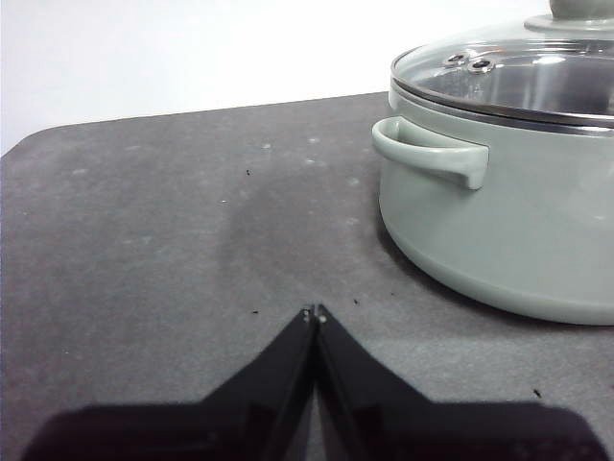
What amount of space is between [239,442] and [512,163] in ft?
0.695

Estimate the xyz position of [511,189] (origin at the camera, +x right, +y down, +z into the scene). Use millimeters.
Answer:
(103, -22, 229)

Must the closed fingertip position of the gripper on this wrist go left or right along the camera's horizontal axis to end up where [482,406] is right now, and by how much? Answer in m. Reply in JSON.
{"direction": "right", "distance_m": 0.022}

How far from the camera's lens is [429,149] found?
0.765 ft

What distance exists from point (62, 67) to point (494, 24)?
714 millimetres

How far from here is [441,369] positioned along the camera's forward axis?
0.258 meters

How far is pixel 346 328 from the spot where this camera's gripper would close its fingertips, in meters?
0.164

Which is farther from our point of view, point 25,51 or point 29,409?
point 25,51

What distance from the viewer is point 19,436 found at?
0.778 ft

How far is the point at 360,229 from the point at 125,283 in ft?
0.659

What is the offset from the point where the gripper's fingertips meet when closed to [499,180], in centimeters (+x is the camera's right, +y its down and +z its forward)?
(9.7, -5.4, 9.7)

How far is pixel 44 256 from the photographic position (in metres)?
0.384

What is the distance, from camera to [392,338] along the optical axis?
0.280 m

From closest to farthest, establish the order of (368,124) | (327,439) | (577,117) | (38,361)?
(327,439)
(577,117)
(38,361)
(368,124)

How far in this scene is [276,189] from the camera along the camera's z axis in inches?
18.55

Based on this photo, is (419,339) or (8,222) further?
(8,222)

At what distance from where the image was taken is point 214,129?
65.4cm

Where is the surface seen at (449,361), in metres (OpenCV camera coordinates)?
(0.081, 0.078, 0.262)

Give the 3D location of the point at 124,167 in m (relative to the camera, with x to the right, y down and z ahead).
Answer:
(-0.237, -0.079, 0.547)

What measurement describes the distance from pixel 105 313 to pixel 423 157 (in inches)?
9.69

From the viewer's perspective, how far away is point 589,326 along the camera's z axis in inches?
10.91

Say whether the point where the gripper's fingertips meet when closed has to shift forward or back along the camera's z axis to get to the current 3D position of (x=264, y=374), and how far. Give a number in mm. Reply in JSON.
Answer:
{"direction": "back", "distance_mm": 43}

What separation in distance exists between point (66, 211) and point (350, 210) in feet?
0.966

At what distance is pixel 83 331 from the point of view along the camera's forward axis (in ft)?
0.991

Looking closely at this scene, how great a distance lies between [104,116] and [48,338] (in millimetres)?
525

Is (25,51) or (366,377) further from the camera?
(25,51)

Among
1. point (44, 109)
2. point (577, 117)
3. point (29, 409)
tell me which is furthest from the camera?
point (44, 109)
